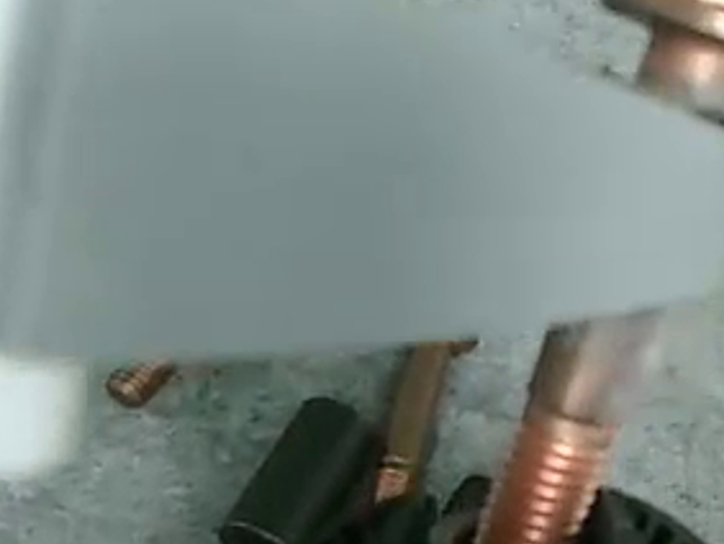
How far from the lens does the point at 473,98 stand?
0.220 feet

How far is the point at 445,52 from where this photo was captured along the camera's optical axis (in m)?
0.065

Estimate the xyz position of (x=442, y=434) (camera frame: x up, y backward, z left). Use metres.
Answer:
(-0.036, -0.255, -0.018)

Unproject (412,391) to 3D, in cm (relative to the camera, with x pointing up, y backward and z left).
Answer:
(-2.6, -25.5, -1.1)

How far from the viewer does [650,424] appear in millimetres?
256

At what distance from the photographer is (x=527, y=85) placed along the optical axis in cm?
7.0

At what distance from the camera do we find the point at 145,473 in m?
0.249

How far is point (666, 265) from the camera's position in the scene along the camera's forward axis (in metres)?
0.089

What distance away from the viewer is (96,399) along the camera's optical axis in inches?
10.29

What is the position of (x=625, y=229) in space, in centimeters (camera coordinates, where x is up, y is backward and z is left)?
(0.3, -8.2, -1.9)

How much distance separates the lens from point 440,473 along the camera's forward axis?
248mm

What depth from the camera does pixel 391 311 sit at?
6.9 cm
